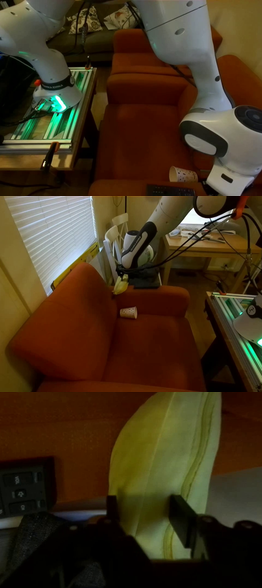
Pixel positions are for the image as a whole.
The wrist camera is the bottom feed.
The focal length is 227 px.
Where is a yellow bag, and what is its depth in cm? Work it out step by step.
Location: (161, 451)
Edges: (115, 443), (212, 467)
Span in pixels = √((212 - 115)² + (467 - 443)²) = 100 px
Physical span ≈ 7.2 cm
Depth = focal length · physical span / span in pixels = 227 · 7.2 / 100 = 16.3 cm
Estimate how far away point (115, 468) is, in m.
0.17
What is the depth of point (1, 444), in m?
0.16
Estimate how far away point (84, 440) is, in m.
0.18
